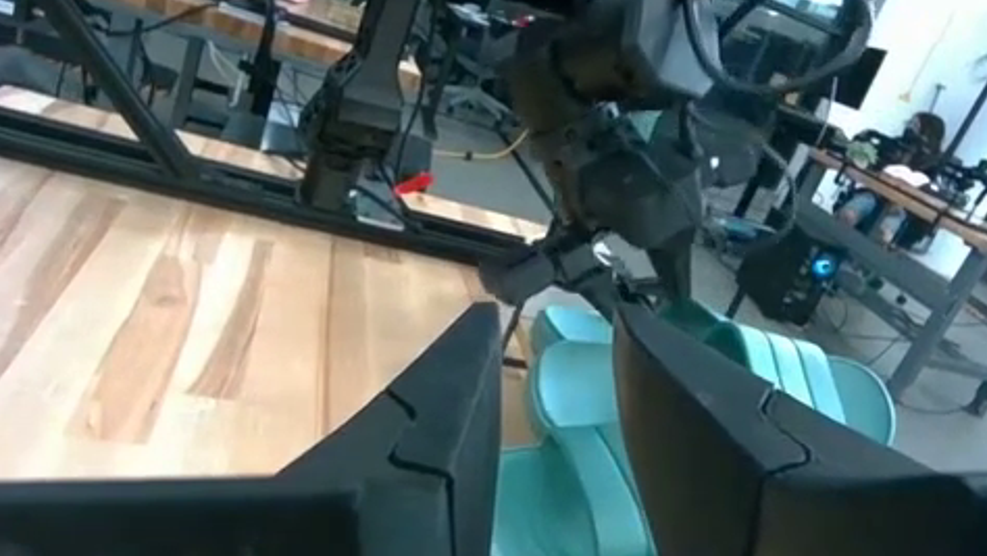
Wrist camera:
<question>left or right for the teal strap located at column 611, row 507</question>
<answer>right</answer>
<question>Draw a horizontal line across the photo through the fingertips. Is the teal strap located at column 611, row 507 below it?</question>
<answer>yes</answer>
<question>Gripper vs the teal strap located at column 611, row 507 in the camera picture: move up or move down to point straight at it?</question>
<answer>down</answer>
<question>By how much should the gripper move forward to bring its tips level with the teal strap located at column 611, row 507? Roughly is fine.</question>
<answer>151 millimetres</answer>
